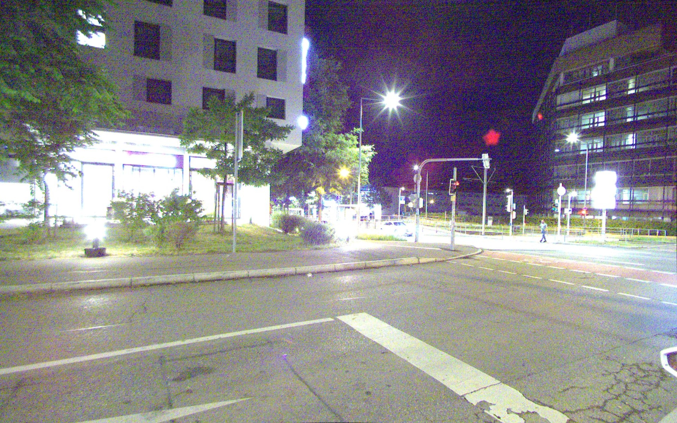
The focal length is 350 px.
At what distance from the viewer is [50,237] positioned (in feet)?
32.8

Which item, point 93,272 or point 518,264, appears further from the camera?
point 518,264

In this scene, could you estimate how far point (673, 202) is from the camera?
47109mm

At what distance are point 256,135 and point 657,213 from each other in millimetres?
58114

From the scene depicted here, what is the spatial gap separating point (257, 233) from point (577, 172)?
190 feet

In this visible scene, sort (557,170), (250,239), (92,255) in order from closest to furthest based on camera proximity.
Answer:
(92,255) → (250,239) → (557,170)

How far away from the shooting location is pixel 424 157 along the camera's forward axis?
22.2 m

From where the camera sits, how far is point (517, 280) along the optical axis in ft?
25.6

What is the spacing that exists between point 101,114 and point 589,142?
6457 cm

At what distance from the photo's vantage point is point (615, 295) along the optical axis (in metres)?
6.51

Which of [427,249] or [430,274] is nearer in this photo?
[430,274]

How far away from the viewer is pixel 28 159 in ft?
27.5

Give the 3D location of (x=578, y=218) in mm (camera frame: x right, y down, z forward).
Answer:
(34682, 628, 50748)

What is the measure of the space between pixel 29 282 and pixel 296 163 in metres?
31.4

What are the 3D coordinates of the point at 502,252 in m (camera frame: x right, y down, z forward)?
(6.33, 1.46, 13.59)

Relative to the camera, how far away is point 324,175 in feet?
101

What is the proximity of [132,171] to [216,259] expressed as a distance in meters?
13.8

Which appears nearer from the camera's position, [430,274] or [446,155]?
[430,274]

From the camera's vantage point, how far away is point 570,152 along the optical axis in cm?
5676

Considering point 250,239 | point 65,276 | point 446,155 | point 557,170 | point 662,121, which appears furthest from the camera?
point 557,170

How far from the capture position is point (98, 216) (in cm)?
1429

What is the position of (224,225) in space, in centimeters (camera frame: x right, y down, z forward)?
(-531, 50, 1583)

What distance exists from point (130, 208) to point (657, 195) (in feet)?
201
